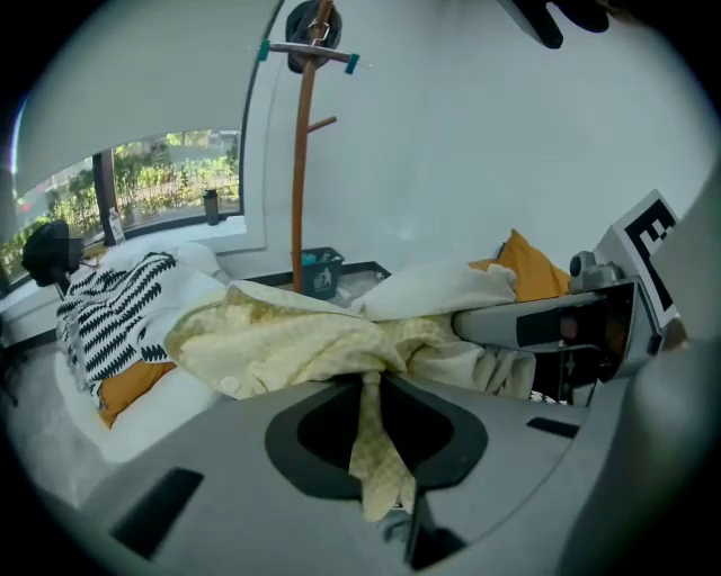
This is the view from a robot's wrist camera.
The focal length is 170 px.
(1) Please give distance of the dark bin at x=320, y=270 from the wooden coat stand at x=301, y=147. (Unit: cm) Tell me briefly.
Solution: Around 58.5 cm.
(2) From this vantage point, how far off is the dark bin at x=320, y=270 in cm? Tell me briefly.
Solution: Roughly 86.7 cm.
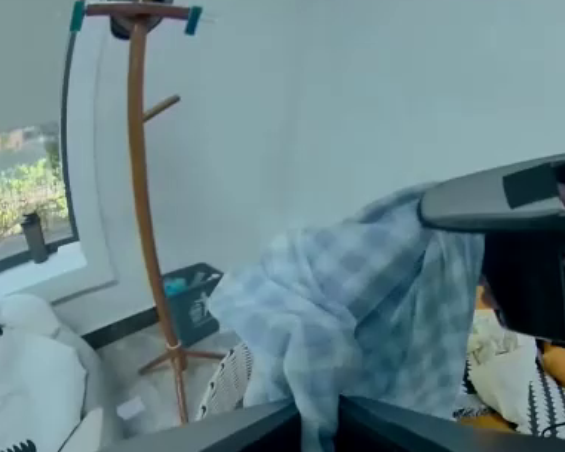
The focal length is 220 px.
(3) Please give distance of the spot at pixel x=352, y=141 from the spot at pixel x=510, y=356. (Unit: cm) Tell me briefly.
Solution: Around 103.3 cm.
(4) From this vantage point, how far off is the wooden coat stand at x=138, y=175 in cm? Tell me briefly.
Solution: Roughly 43.9 cm.
